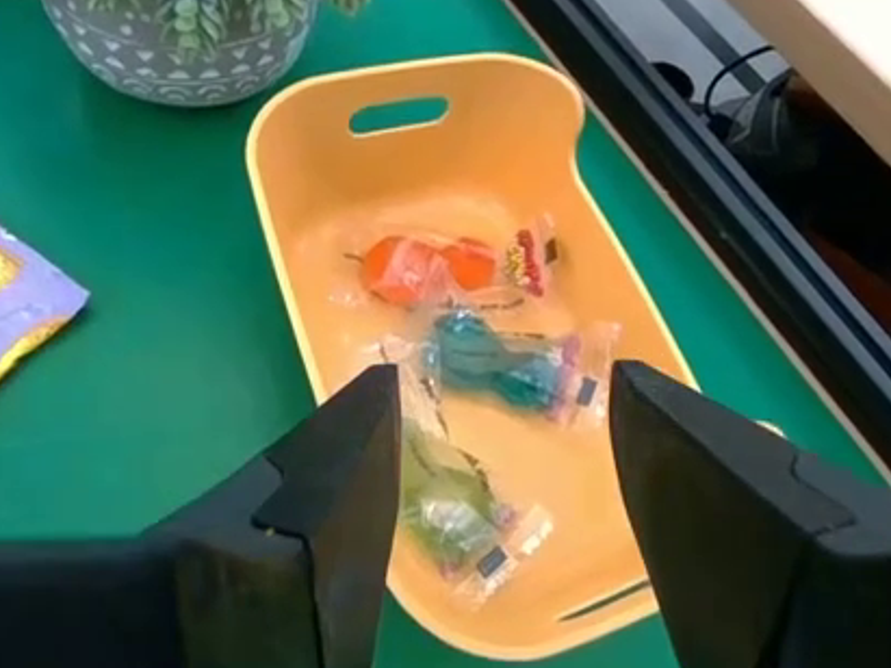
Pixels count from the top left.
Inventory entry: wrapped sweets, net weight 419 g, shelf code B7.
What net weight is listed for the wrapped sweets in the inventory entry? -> 419 g
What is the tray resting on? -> A flat green surface.
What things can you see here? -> There is a yellow-orange tray holding clear-wrapped orange, blue and green items, a purple packet, a plant in a patterned grey pot, and dark gripper fingers.
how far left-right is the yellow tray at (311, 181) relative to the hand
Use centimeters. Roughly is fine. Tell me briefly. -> That's 5 centimeters left.
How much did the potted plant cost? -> The photo doesn't show what the plant cost, so I can't tell.
